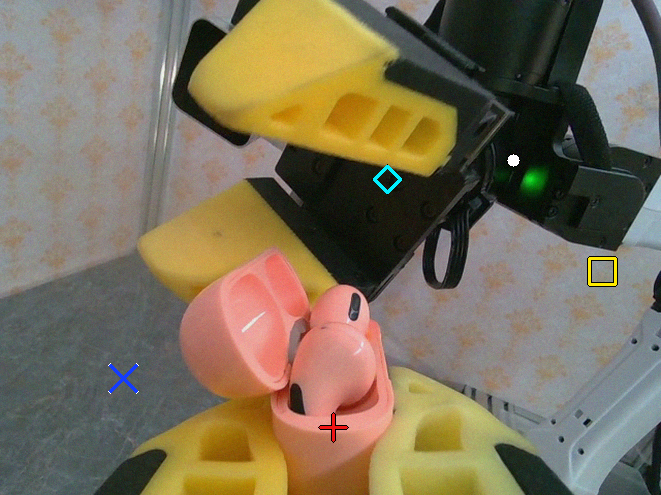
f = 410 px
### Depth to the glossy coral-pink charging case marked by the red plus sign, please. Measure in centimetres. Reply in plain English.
Depth: 6.2 cm.

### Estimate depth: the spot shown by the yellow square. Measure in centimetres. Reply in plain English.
The spot shown by the yellow square sits about 62.6 cm away.

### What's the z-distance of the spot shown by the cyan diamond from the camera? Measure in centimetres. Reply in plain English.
Somewhere near 14.5 cm.

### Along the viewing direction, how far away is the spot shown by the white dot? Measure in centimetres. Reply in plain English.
It's roughly 21.3 cm from the lens.

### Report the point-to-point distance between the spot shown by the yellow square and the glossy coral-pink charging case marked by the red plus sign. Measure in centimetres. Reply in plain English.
70.9 cm

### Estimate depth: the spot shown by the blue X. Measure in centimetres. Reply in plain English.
It's roughly 55.0 cm from the lens.

